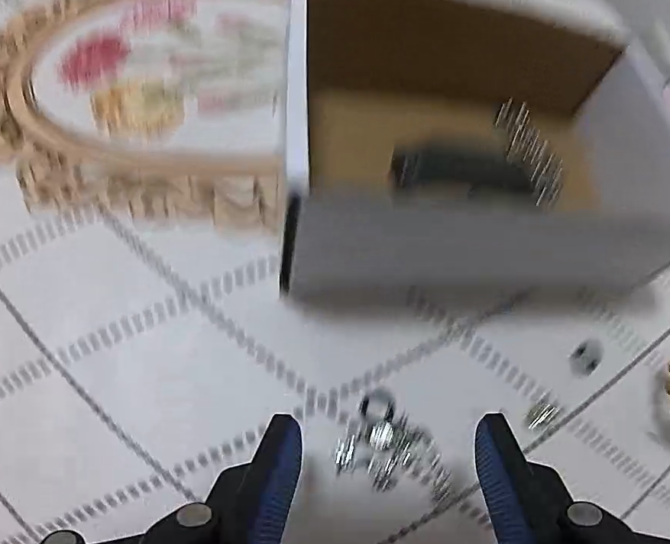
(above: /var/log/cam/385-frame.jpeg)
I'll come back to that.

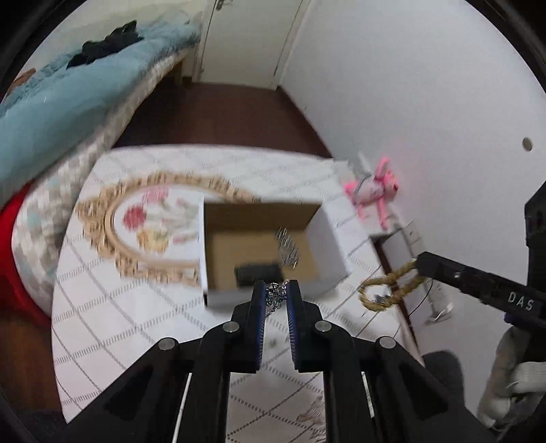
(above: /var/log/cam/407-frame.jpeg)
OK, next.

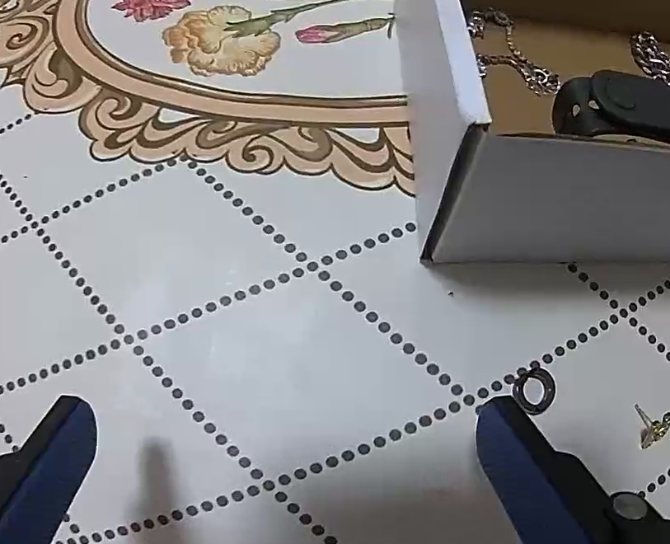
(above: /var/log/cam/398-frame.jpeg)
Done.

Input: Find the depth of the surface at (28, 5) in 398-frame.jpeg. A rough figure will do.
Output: 21 cm
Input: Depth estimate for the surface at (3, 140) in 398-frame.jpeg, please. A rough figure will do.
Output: 18 cm
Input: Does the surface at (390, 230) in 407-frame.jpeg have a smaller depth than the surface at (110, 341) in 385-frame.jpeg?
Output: nope
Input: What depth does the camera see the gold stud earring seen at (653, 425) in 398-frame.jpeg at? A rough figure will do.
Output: 14 cm
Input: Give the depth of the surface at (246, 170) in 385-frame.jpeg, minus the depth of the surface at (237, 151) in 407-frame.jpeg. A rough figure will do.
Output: -23 cm
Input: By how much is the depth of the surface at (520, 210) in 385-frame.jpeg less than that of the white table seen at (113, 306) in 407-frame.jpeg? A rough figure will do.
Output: 7 cm
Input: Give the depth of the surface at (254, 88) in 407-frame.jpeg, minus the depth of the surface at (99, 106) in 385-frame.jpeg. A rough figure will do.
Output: 165 cm
